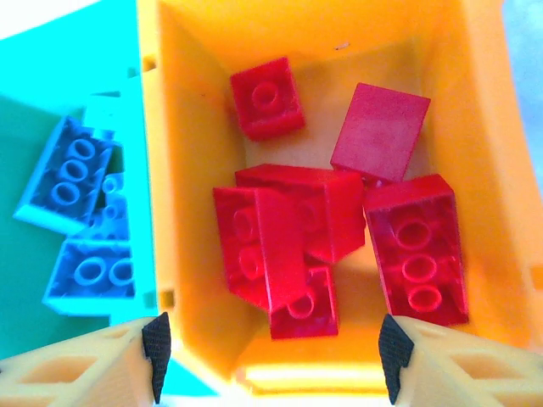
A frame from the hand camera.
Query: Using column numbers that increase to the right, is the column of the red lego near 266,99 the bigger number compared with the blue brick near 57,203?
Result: yes
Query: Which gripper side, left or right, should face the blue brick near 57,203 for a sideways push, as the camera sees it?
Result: left
